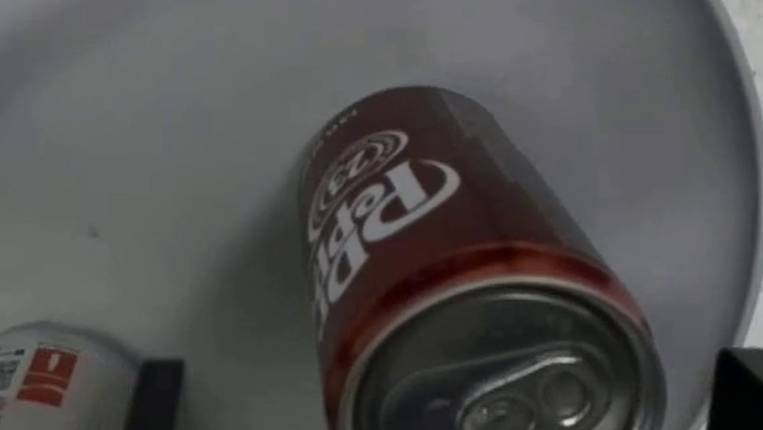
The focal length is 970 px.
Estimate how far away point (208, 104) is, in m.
0.244
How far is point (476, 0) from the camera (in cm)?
23.1
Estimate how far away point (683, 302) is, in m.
0.264
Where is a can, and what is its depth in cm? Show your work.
Location: (486, 342)
Edges: (326, 415), (576, 226)
Size in the image = √((576 − 326)² + (415 − 226)²) = 313 px
Physical size ≈ 5.2 cm
Depth = focal length × physical size / size in the image = 970 × 5.2 / 313 = 16.1 cm
